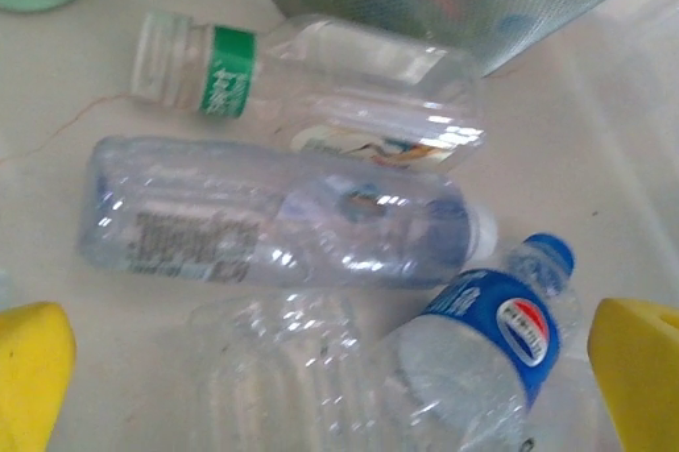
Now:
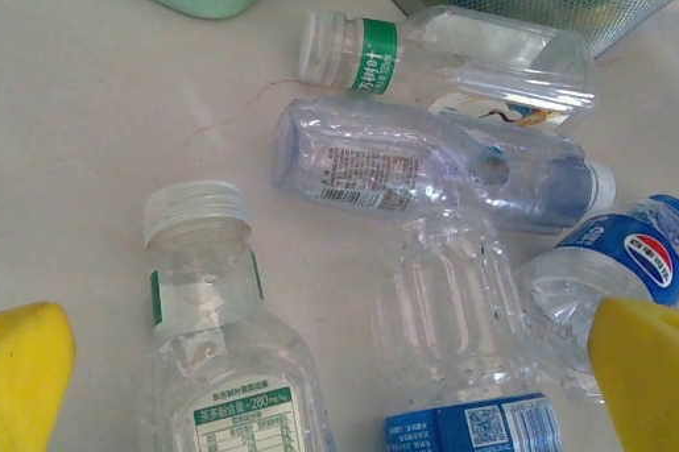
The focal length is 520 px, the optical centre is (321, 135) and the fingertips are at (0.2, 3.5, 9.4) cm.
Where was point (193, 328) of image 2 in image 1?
out of view
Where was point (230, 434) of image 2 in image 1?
out of view
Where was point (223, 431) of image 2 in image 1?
out of view
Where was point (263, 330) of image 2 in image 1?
out of view
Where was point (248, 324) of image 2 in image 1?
out of view
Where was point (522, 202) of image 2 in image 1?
[389, 263]
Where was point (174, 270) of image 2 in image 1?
out of view
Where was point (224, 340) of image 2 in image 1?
out of view
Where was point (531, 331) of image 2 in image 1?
[381, 441]
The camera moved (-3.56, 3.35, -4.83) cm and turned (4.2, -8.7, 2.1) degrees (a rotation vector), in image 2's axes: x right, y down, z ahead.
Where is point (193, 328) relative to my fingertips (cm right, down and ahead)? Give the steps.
Same point in image 1: out of view, so can't triangulate
Estimated depth ≈ 16.6 cm
Right of the camera = (x - centre x) × depth / focal length = (193 - 321) × 16.6 / 520 = -4.1 cm
Down from the camera = (y - centre y) × depth / focal length = (328 - 135) × 16.6 / 520 = 6.2 cm
Offset = (right, down, depth) - fingertips = (-4.1, 6.2, 16.6) - (0.2, 3.5, 9.4) = (-4.3, 2.7, 7.2) cm
Would the fingertips close on that exact spot? no
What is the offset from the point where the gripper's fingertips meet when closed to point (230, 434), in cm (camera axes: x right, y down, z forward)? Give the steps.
Same point in image 1: out of view, so can't triangulate
Estimated depth ≈ 14.6 cm
Right of the camera = (x - centre x) × depth / focal length = (230 - 321) × 14.6 / 520 = -2.6 cm
Down from the camera = (y - centre y) × depth / focal length = (434 - 135) × 14.6 / 520 = 8.4 cm
Offset = (right, down, depth) - fingertips = (-2.6, 8.4, 14.6) - (0.2, 3.5, 9.4) = (-2.8, 4.9, 5.2) cm
Would the fingertips close on that exact spot? no
